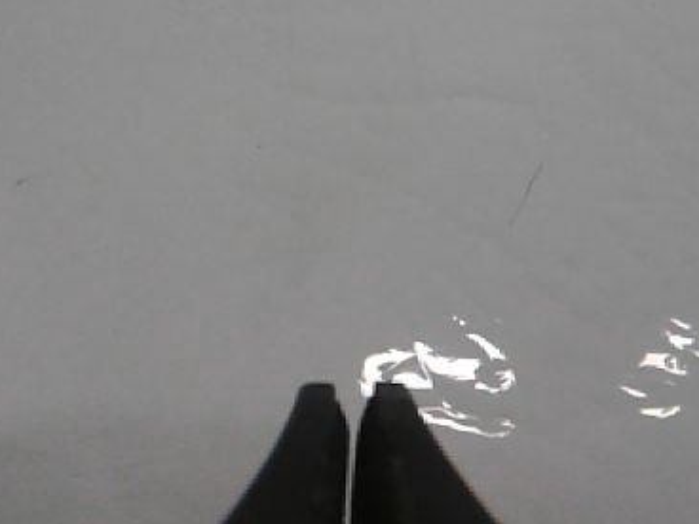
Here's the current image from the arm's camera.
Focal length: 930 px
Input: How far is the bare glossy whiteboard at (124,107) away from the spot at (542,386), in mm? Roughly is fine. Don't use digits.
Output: one hundred eight millimetres
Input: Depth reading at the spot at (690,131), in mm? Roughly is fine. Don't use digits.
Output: two hundred six millimetres
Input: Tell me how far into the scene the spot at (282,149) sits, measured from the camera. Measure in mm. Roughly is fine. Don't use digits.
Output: two hundred four millimetres
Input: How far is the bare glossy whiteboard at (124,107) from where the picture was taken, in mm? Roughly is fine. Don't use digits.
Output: two hundred five millimetres
